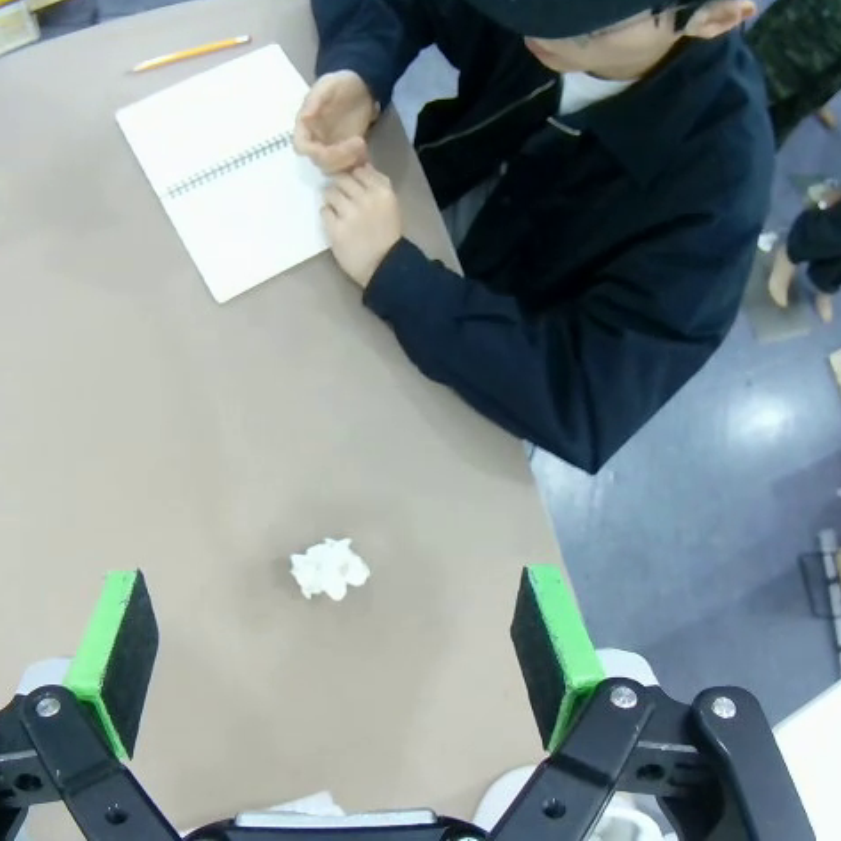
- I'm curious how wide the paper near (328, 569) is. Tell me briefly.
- Approximately 5.5 cm.
